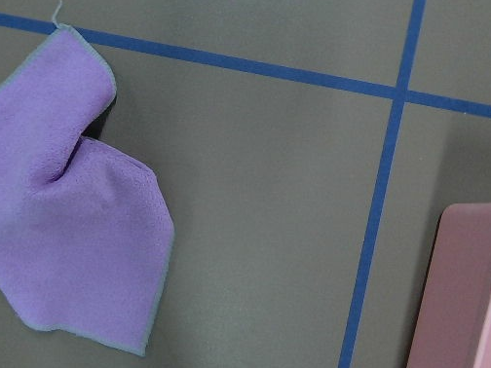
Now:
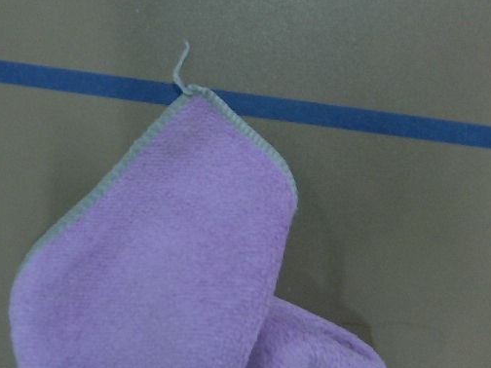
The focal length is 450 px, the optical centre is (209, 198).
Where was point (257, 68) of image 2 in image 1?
[100, 17]
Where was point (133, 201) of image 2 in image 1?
[26, 85]
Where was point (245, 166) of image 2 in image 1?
[87, 68]
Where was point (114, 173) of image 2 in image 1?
[17, 71]
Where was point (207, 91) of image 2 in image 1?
[70, 27]
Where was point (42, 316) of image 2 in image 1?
out of view
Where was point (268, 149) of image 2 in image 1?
[101, 60]
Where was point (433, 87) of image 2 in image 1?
[195, 32]
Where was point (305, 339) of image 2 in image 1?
[105, 152]
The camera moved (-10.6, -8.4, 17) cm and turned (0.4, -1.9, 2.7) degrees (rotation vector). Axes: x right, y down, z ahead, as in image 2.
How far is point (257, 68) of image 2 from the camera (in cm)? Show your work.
Same point in image 1: (100, 17)
Lens distortion: small
Corrected for the turn = (100, 17) rotated by (-0.4, 1.9, -2.7) degrees = (108, 27)
Parallax in x = 108 - 257 = -149 px
Pixels from centre = 108 - 209 = -101 px
Depth = (focal length · move right - pixels from centre · move ahead) / parallax = (450 · (-10.6) - (-101) · 17) / (-149) = (-4770 - (-1717)) / (-149) = -3053 / (-149) = 20.5 cm
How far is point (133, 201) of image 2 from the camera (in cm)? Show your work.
Same point in image 1: (26, 85)
Lens distortion: small
Corrected for the turn = (26, 85) rotated by (-0.4, 1.9, -2.7) degrees = (39, 98)
Parallax in y = 98 - 201 = -103 px
Pixels from centre = 98 - 198 = -100 px
Depth = (focal length · move down - pixels from centre · move ahead) / parallax = (450 · (-8.4) - (-100) · 17) / (-103) = (-3780 - (-1700)) / (-103) = -2080 / (-103) = 20.2 cm
